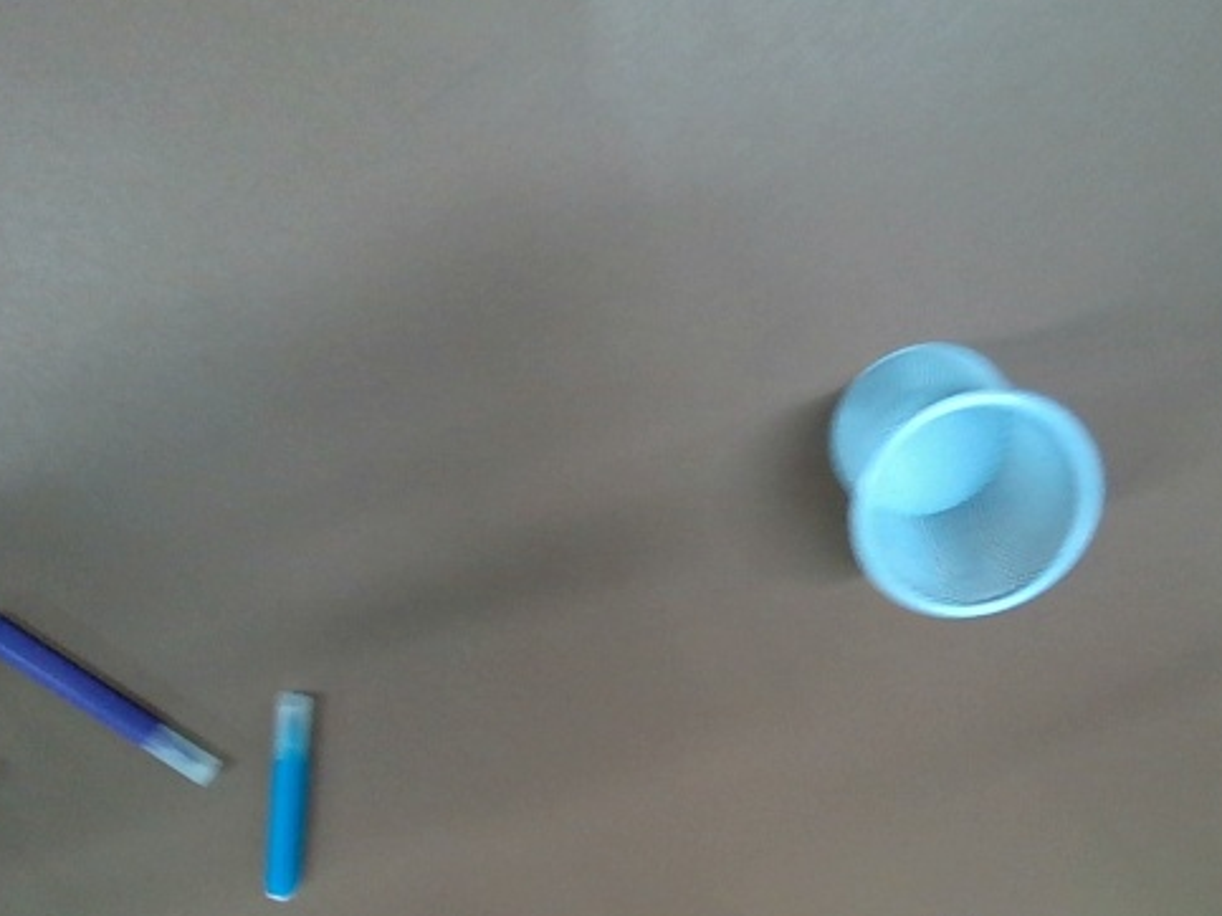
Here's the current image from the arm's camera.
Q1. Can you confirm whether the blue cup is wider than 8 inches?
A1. no

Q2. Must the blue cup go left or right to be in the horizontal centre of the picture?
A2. left

